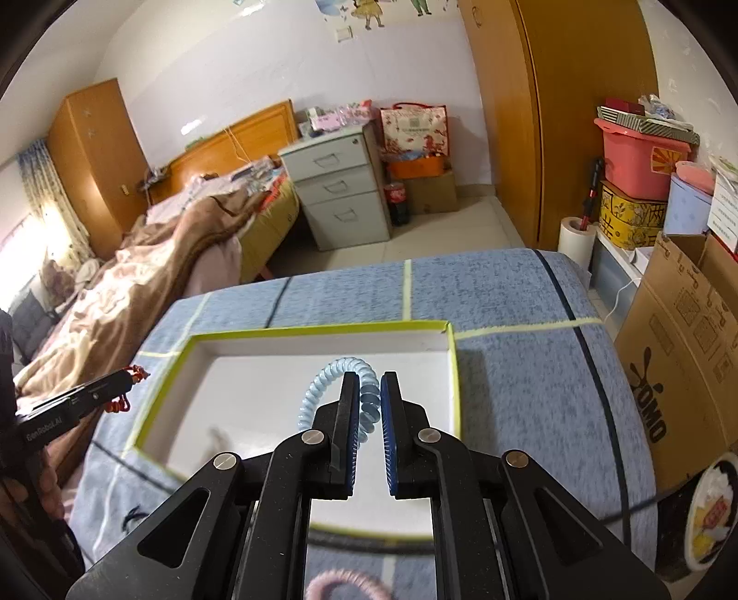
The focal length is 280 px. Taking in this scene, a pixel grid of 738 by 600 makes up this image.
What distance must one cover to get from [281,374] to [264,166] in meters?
1.45

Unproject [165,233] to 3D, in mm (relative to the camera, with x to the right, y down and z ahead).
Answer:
(-1022, -391, 1142)

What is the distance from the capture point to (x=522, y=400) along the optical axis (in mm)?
171

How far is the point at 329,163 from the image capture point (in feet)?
3.60

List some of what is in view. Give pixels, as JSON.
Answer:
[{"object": "curtained window", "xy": [31, 221]}, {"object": "pink coil", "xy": [346, 584]}]

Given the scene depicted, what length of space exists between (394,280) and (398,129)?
4.198 feet

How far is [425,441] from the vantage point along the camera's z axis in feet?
0.23

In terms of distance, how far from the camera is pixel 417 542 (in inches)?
4.87

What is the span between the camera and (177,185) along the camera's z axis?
5.358ft

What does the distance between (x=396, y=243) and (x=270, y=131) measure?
0.99 metres

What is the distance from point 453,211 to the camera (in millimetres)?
1440

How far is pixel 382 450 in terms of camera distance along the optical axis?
17.5 cm

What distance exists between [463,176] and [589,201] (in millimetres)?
939

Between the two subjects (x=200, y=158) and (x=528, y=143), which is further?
(x=200, y=158)

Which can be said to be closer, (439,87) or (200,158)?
(439,87)

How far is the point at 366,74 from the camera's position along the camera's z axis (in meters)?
1.14

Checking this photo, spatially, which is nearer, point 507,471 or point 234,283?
point 507,471

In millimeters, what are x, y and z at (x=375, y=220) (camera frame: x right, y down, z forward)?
(41, -425, 1299)
